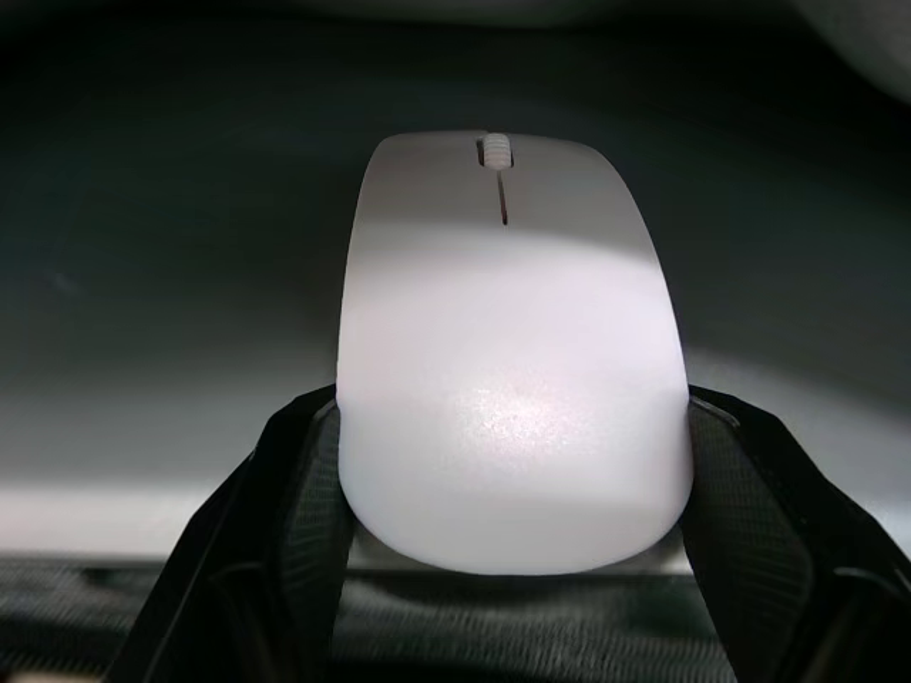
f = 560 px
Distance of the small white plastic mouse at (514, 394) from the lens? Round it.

8 cm

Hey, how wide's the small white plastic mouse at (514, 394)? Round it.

5 cm

